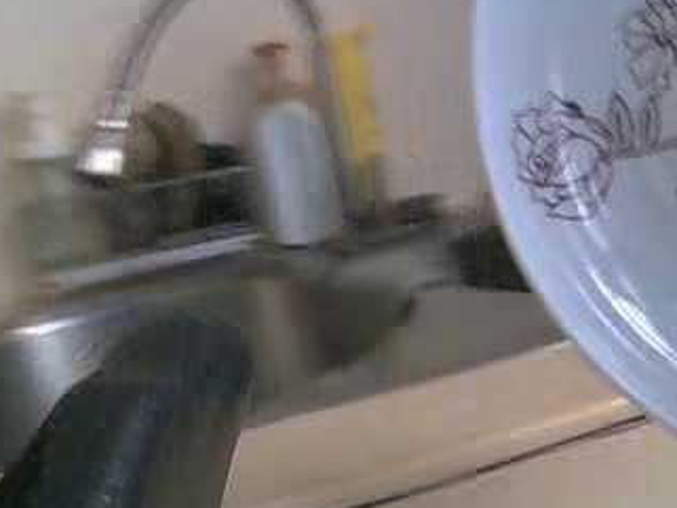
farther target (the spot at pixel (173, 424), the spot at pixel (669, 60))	The spot at pixel (669, 60)
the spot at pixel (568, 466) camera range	0.319 m
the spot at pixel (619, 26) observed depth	0.173 m
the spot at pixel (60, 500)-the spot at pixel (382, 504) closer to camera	The spot at pixel (60, 500)
